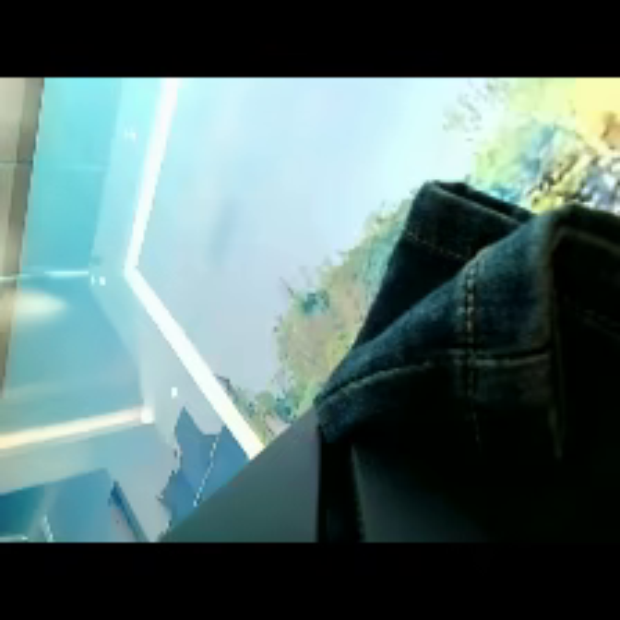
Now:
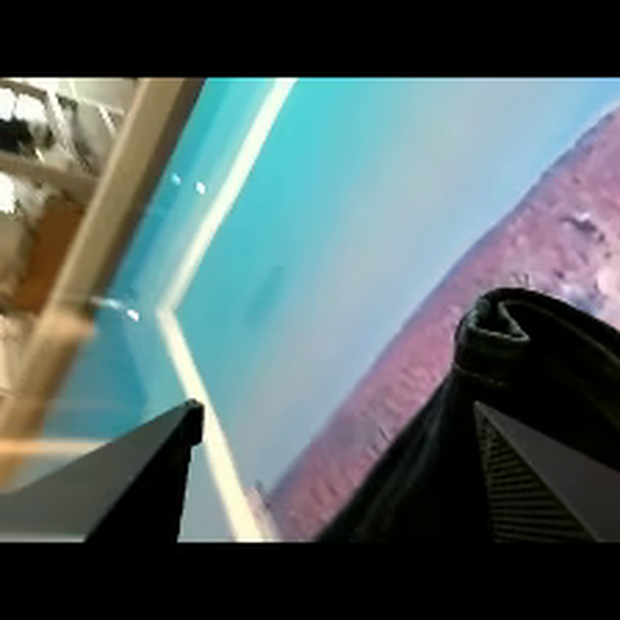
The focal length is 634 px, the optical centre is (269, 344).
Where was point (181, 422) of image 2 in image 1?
on the gripper
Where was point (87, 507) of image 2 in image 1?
on the gripper
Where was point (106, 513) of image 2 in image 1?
on the gripper
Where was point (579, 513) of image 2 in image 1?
on the gripper
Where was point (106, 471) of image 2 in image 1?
on the gripper
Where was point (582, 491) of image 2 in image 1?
on the gripper
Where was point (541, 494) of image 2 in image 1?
on the gripper
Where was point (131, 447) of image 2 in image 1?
on the gripper
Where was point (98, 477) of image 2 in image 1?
on the gripper
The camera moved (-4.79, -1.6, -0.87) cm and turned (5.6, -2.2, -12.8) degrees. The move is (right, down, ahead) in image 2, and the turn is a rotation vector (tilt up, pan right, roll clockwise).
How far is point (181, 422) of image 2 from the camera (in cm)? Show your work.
Match in image 1: it moves with the camera, so can't triangulate
Depth by eye: about 15.0 cm
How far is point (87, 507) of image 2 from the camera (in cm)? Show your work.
Match in image 1: it moves with the camera, so can't triangulate
Depth by eye: about 10.8 cm
